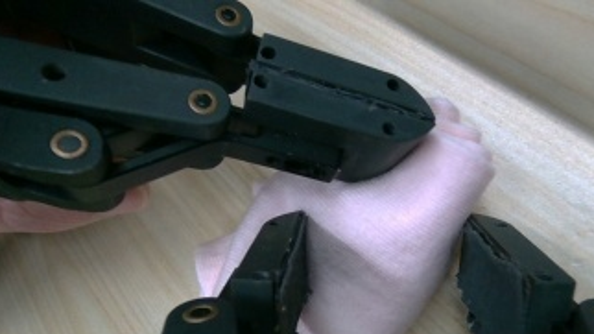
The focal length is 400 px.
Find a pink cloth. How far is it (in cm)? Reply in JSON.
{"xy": [386, 220], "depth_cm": 8.6}
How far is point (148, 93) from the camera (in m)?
0.07
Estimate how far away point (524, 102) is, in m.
0.12
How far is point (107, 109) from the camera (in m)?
0.07
